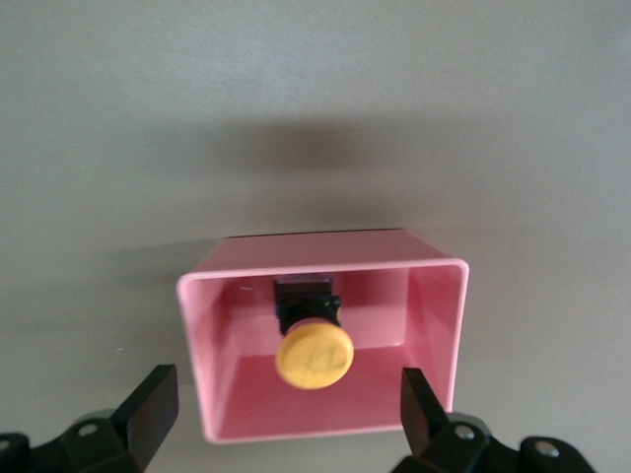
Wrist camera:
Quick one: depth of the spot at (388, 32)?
21.6cm
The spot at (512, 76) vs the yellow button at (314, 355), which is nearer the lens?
the yellow button at (314, 355)
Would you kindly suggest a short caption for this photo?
Yellow button in a pink bin
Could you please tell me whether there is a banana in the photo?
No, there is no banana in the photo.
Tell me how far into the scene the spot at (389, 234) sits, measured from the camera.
24.9cm
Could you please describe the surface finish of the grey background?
Smooth, with a slight sheen
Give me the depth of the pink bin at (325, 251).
21.5cm
